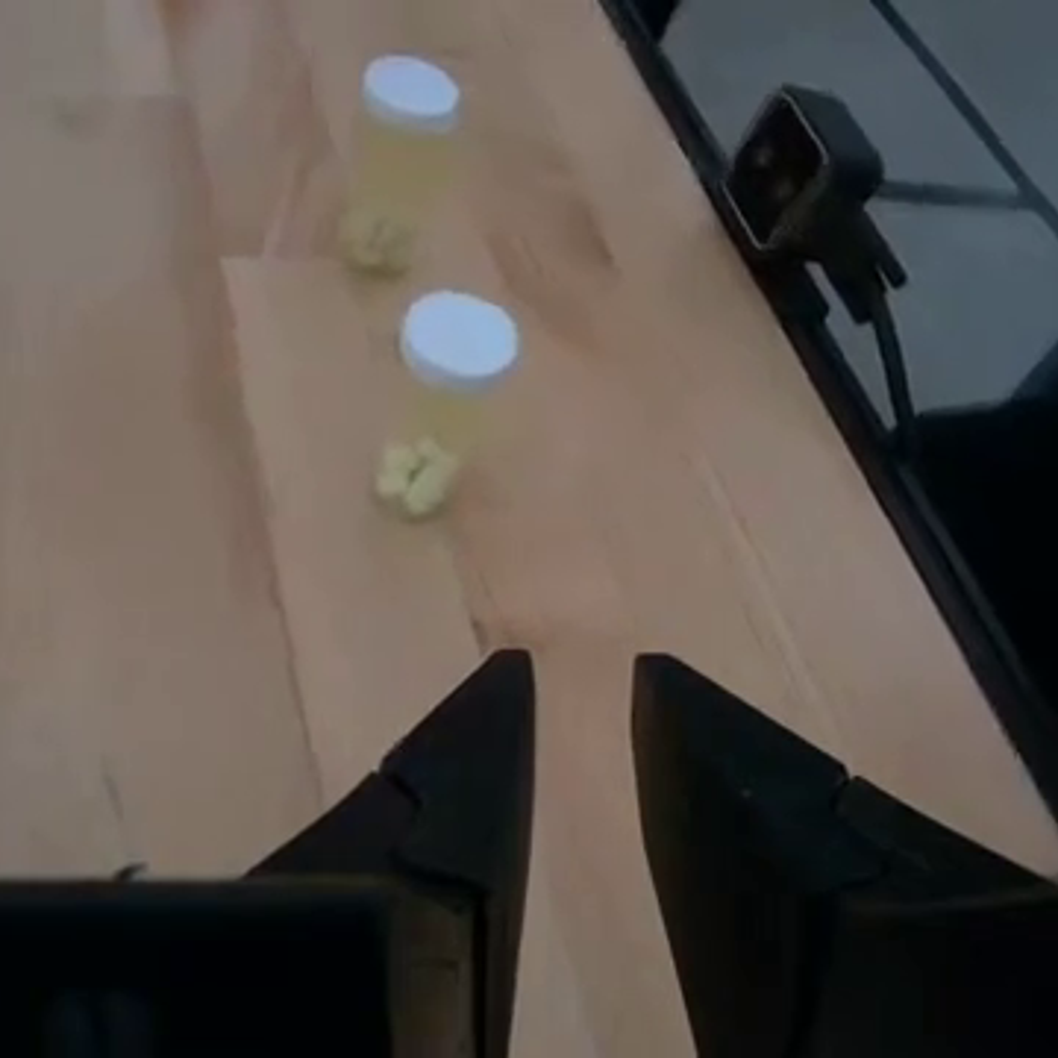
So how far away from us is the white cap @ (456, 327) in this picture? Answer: Its depth is about 21.4 cm.
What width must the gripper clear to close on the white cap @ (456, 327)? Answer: That'd be about 2.5 cm.
